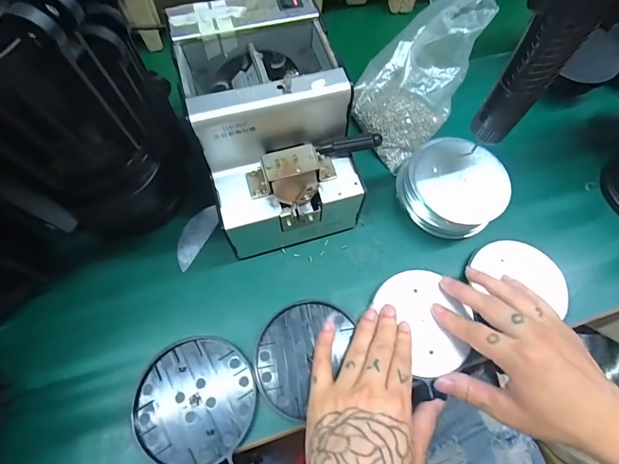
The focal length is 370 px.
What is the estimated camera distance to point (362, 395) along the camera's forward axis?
0.268 metres

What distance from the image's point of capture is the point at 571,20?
0.708ft

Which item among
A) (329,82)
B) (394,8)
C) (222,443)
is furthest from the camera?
(394,8)

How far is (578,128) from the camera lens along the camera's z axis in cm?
43.8

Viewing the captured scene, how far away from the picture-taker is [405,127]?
41.3 centimetres

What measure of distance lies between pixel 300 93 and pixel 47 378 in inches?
12.55

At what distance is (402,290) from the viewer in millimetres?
348

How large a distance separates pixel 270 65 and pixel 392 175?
0.579 feet

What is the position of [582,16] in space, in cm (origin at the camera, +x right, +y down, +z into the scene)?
(16.7, -13.2, 21.2)

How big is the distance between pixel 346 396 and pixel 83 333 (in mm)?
243

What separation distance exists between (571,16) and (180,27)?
0.278 meters

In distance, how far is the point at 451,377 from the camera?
0.305 metres

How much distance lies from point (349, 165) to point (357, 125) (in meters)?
0.129

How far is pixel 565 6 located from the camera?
0.694 ft

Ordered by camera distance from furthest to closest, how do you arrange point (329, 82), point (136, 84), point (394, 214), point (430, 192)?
point (394, 214)
point (430, 192)
point (329, 82)
point (136, 84)

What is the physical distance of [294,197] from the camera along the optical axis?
0.311m

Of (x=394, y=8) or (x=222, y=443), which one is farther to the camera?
(x=394, y=8)

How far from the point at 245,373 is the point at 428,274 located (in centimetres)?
19.2

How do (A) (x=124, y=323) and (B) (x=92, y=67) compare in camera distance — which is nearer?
(B) (x=92, y=67)

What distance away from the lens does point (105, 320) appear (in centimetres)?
35.1

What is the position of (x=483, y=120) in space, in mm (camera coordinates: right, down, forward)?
(151, -97, 308)

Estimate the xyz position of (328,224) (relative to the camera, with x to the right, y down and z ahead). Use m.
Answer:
(0.019, -0.008, 0.356)

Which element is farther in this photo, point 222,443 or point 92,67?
point 222,443
